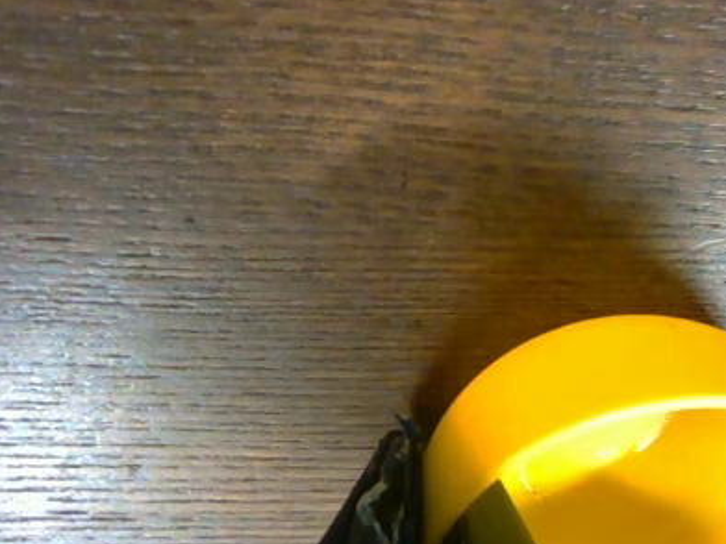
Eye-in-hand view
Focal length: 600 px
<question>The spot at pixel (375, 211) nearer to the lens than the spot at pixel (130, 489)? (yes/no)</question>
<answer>Yes.</answer>
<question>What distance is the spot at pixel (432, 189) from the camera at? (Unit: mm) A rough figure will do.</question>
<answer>83</answer>
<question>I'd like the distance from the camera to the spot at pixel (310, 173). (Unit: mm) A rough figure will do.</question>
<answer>84</answer>
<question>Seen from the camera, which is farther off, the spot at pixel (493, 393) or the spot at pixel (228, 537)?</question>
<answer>spot at pixel (228, 537)</answer>
